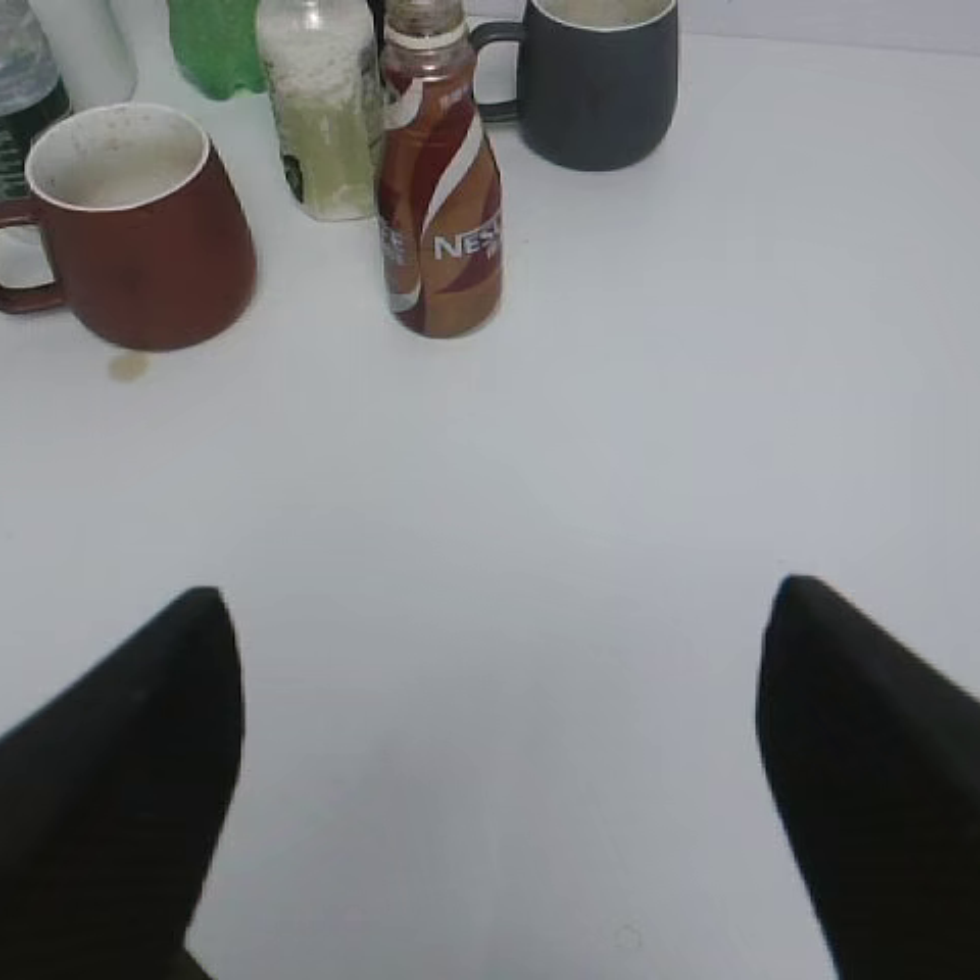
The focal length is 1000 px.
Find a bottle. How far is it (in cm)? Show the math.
Location: (442, 192)
Endpoints: (382, 168), (497, 168)
Size in pixels = 497 - 382 = 115 px
True size ≈ 4.8 cm
Depth = focal length × true size / size in pixels = 1000 × 4.8 / 115 = 41.7 cm
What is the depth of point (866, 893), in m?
0.093
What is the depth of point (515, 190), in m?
0.546
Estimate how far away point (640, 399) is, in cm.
45.2
